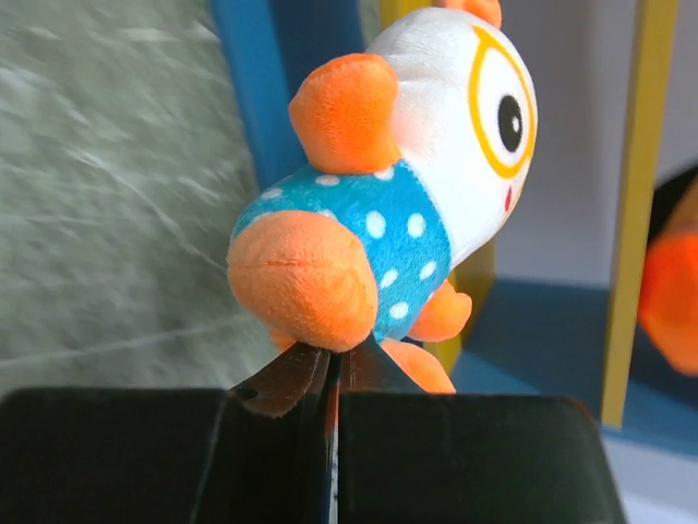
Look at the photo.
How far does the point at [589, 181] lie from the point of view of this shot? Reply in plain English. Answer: The point at [589, 181] lies at roughly 19.7 in from the camera.
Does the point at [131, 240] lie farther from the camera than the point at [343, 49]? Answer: no
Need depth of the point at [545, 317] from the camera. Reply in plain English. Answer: Seen from the camera, the point at [545, 317] lies at a depth of 17.1 in.
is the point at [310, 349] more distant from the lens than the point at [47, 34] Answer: no
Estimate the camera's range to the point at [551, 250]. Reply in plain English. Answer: The picture puts the point at [551, 250] at a depth of 21.5 in.
